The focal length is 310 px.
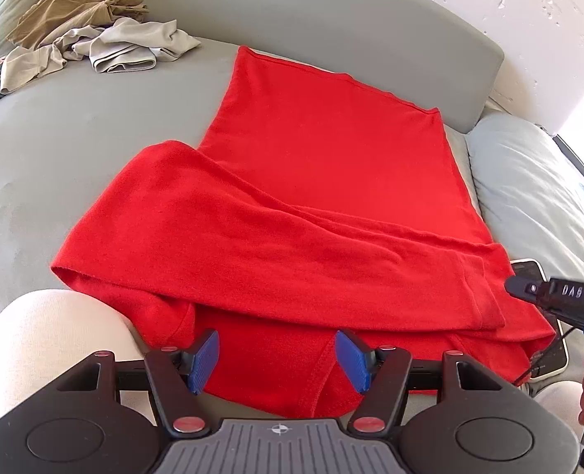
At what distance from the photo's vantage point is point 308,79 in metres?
0.473

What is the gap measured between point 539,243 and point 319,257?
0.373 meters

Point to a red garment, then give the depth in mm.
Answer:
(319,186), 312 mm

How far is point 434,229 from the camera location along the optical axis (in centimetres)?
32.6

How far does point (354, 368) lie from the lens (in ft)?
0.361

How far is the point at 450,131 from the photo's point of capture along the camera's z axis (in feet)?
1.825

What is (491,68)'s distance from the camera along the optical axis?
1.645 ft

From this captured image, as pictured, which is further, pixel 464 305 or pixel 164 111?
pixel 164 111

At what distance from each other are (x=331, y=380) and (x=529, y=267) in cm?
34.1

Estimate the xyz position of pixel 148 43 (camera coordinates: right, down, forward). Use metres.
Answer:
(-0.226, -0.320, 0.384)

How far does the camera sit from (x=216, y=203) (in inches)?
8.44

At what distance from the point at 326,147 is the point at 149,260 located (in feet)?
0.864

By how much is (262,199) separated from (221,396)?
15.5cm

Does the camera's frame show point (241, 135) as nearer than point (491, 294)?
No

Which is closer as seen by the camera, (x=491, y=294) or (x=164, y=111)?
(x=491, y=294)

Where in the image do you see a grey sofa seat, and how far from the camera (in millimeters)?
[71, 144], 251 millimeters

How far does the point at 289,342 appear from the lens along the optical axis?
0.617 feet

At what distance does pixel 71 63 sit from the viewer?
0.364 meters

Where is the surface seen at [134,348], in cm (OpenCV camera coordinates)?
(-8.0, 5.5, 13.3)
